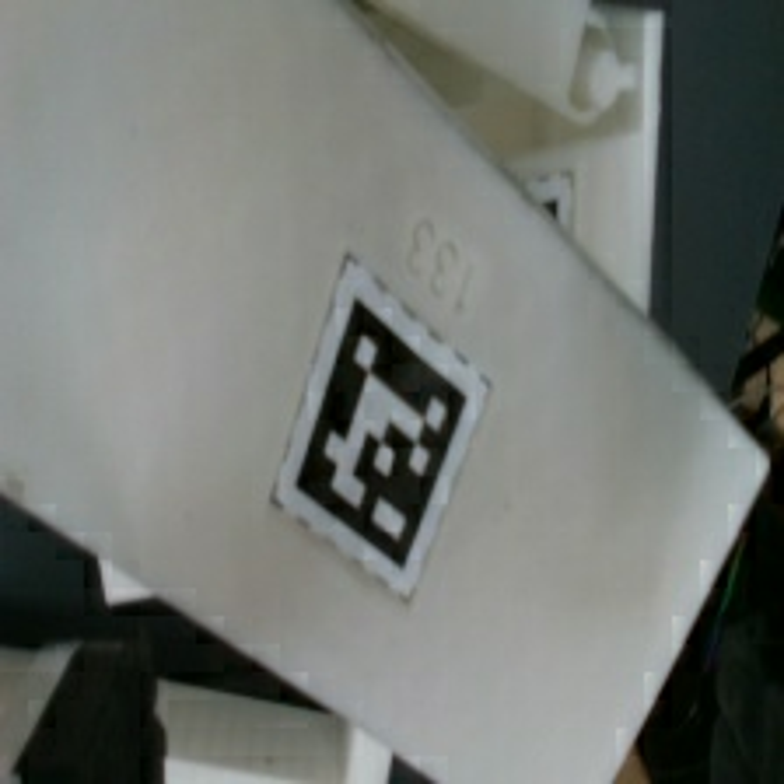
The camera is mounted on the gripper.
1. How far off is the black-and-white tag at column 386, row 425 from whoever took this picture in mm?
approximately 85 millimetres
2. Looking at the picture, what's the actual width of the black-and-white tag at column 386, row 425 in mm?
approximately 25 millimetres
